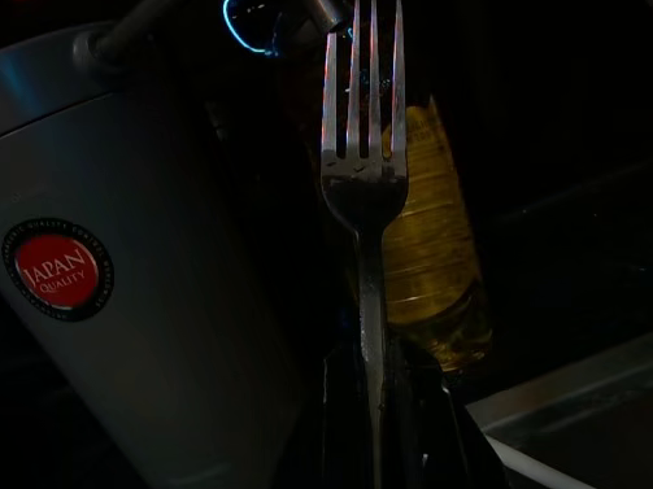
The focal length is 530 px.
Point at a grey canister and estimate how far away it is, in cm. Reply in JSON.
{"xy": [66, 170], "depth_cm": 20.2}
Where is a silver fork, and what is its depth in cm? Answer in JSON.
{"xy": [364, 188], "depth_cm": 11.5}
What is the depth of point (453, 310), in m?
0.327
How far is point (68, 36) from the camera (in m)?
0.191
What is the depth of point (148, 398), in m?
0.241
